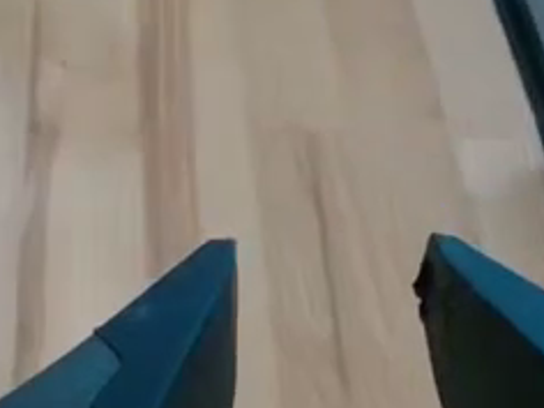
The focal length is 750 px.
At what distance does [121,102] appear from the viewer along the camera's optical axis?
0.32 m

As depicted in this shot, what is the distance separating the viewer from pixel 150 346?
0.07 m

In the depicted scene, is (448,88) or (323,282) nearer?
(323,282)

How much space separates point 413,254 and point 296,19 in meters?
0.13

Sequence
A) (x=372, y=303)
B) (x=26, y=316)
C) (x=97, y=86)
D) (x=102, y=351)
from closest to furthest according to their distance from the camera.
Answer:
(x=102, y=351) < (x=26, y=316) < (x=372, y=303) < (x=97, y=86)

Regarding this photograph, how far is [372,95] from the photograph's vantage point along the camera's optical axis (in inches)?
13.66

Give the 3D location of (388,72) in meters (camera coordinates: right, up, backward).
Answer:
(0.055, 0.063, -0.354)

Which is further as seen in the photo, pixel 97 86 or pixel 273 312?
pixel 97 86

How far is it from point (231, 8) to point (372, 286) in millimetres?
153

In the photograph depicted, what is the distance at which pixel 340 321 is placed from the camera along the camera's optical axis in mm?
293

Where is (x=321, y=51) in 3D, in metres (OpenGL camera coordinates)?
(0.024, 0.073, -0.354)

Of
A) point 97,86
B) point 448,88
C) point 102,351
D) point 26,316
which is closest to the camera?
point 102,351

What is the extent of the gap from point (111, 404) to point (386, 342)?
239 millimetres

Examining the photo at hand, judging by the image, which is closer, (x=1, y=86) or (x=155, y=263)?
(x=155, y=263)

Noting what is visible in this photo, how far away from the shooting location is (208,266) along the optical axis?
0.09 metres

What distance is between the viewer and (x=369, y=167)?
1.075ft

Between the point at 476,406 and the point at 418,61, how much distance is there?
0.29m

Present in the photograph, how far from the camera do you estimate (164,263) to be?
293 millimetres

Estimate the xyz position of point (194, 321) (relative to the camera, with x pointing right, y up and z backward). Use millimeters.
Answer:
(-8, -12, -78)

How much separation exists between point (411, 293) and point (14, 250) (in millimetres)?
156

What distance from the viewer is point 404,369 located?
288 millimetres

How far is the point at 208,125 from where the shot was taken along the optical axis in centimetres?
32.5

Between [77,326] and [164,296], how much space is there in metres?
0.20
